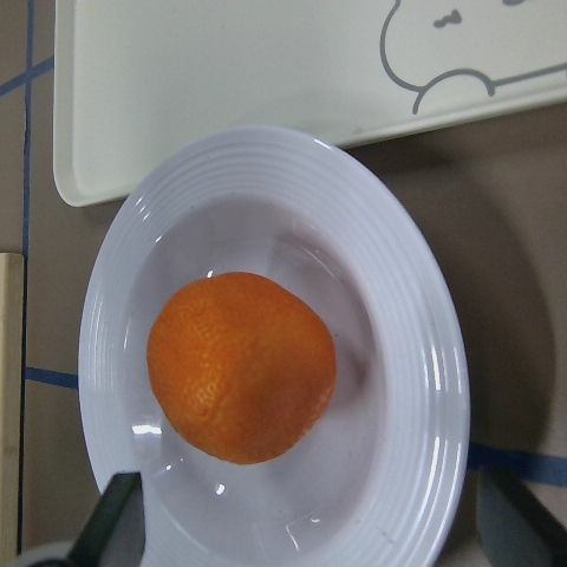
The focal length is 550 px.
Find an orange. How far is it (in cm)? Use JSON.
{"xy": [242, 354], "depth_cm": 19.3}
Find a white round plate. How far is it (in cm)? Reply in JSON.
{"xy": [273, 203], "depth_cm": 22.8}
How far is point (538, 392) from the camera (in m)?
0.185
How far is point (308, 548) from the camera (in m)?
0.223
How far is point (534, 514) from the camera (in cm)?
11.9
